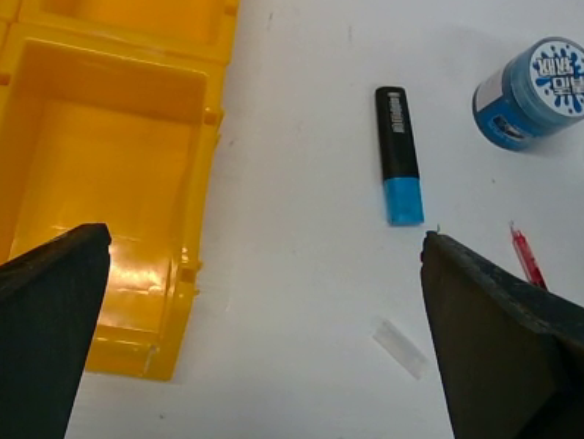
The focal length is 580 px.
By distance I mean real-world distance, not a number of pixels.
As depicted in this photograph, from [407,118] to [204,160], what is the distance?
18.0 centimetres

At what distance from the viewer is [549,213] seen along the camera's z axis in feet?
1.497

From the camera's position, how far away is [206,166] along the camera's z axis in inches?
12.48

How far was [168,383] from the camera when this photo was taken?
1.193ft

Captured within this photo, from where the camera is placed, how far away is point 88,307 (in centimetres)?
13.7

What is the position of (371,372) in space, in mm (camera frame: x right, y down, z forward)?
(54, 102, 397)

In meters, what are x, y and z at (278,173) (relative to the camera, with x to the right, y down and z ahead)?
(-0.010, -0.033, 0.407)

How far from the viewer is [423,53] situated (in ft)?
1.497

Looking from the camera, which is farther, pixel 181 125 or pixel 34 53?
pixel 181 125

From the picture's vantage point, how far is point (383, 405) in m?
0.395

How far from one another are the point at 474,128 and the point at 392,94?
0.078m

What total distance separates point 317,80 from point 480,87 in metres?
0.135

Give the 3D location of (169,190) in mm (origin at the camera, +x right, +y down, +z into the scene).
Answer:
(-82, -20, 385)

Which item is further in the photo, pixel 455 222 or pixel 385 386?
pixel 455 222

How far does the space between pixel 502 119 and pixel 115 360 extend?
31.7cm

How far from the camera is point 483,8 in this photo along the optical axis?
48.1cm

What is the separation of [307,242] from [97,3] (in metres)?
0.225

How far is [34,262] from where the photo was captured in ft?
0.374

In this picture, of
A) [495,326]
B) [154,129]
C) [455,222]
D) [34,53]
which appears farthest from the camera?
[455,222]

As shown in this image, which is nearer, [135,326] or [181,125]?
[135,326]

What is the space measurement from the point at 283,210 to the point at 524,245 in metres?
0.187

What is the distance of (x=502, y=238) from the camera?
441mm

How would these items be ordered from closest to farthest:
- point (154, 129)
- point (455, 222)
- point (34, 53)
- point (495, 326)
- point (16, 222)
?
point (495, 326) → point (34, 53) → point (16, 222) → point (154, 129) → point (455, 222)
